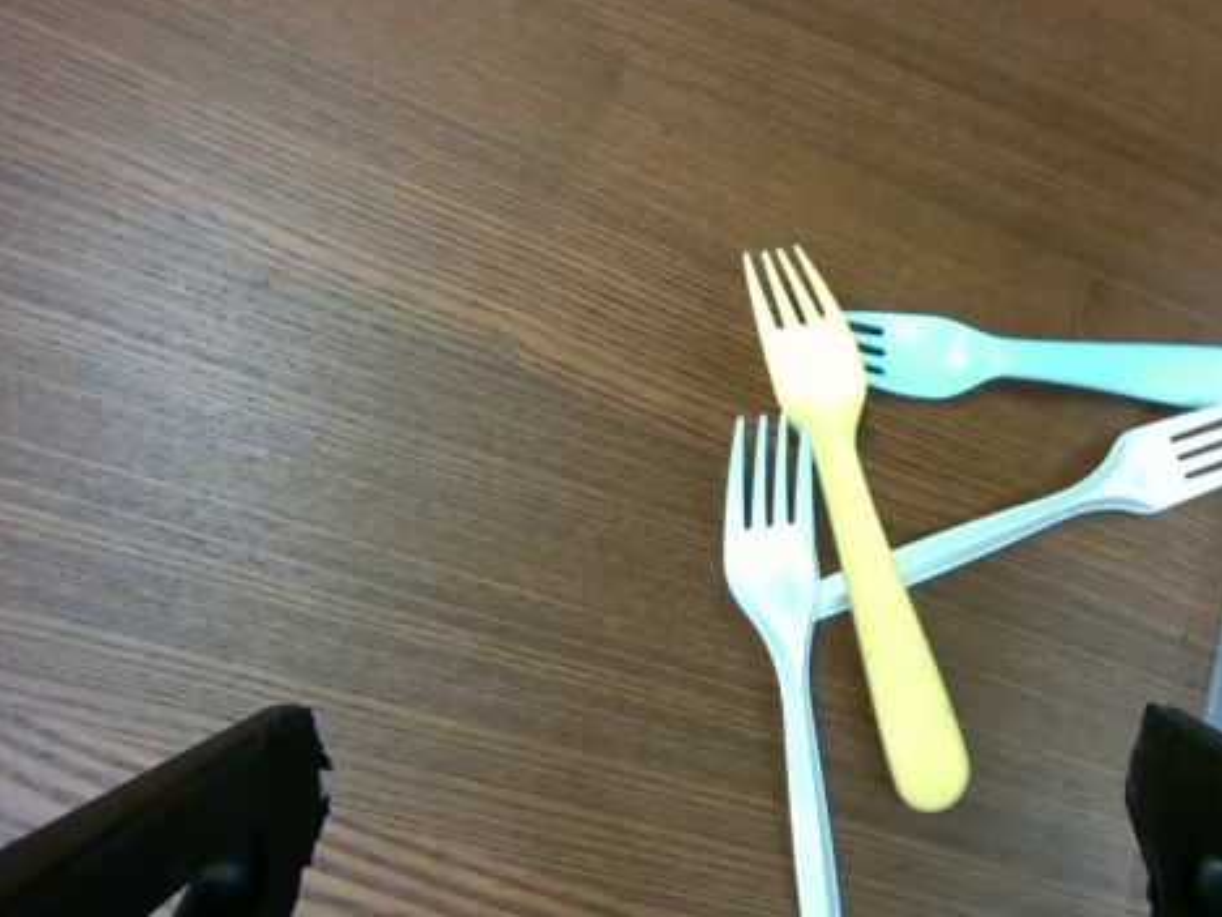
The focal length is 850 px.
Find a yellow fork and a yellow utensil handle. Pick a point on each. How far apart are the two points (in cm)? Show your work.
Yellow fork: at (818, 377), depth ≈ 23.0 cm
Yellow utensil handle: at (923, 743), depth ≈ 22.6 cm
Difference across the image ≈ 10.2 cm
Depth difference = 23.0 - 22.6 = 0.4 cm
Total distance = √(difference across the image² + depth difference²) = √(10.2² + 0.4²) = 10.2 cm
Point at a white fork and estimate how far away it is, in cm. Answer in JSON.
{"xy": [1165, 461], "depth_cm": 26.4}
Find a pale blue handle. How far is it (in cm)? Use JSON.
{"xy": [1189, 377], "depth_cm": 26.9}
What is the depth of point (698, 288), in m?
0.247
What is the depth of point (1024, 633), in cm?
25.0
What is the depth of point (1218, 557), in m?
0.269
